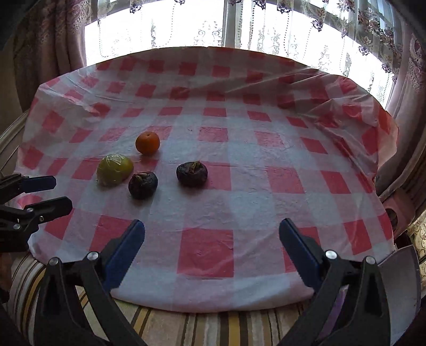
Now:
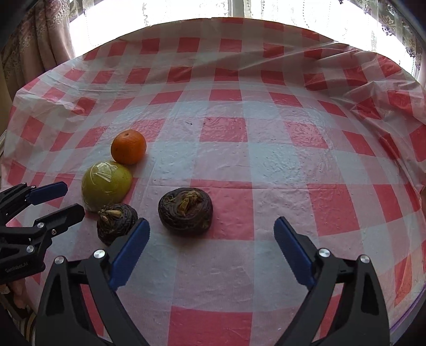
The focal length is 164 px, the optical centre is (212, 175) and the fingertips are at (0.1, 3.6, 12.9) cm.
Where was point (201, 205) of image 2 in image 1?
[202, 169]
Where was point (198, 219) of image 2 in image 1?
[200, 175]
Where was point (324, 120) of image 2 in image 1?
[286, 130]
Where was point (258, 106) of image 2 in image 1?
[237, 120]
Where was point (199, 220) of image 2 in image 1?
[200, 175]
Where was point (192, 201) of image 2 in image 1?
[198, 166]
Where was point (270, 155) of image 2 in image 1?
[242, 150]
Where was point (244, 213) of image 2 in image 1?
[224, 177]
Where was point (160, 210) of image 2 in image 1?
[178, 171]
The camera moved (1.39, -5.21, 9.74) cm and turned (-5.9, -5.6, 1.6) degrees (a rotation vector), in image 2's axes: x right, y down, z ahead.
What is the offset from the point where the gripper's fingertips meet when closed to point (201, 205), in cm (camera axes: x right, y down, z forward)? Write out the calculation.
Same point in image 1: (202, 169)
Lens distortion: small
With the camera's turn undone = (202, 169) rotated by (5.9, 5.6, -1.6) degrees = (218, 152)
Disparity in y = 152 − 205 = -53 px
Pixels from centre = 152 − 175 = -23 px
Depth = (focal length × move down − pixels from centre × move ahead) ÷ disparity = (164 × (-5.21) − (-23) × 9.74) ÷ (-53) = (-854.44 − (-224.02)) ÷ (-53) = -630.42 ÷ (-53) = 11.9 cm
Right of the camera = (x − centre x) × depth ÷ focal length = (201 − 212) × 11.9 ÷ 164 = -0.8 cm
Down from the camera = (y − centre y) × depth ÷ focal length = (205 − 175) × 11.9 ÷ 164 = 2.2 cm
From the fingertips = (right, down, depth) − fingertips = (-0.8, 2.2, 11.9) − (0.1, 3.6, 12.9) = (-0.9, -1.4, -1.0) cm
If I closed now, would that point be between the fingertips? maybe
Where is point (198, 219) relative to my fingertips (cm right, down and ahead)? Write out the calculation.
Same point in image 1: (200, 175)
Lens distortion: small
With the camera's turn undone = (200, 175) rotated by (5.9, 5.6, -1.6) degrees = (216, 158)
Disparity in y = 158 − 219 = -61 px
Pixels from centre = 158 − 175 = -17 px
Depth = (focal length × move down − pixels from centre × move ahead) ÷ disparity = (164 × (-5.21) − (-17) × 9.74) ÷ (-61) = (-854.44 − (-165.58)) ÷ (-61) = -688.86 ÷ (-61) = 11.3 cm
Right of the camera ≈ -1.0 cm
Down from the camera ≈ 3.2 cm
From the fingertips = (right, down, depth) − fingertips = (-1.0, 3.2, 11.3) − (0.1, 3.6, 12.9) = (-1.1, -0.4, -1.6) cm
If I closed now, would that point be between the fingertips? yes
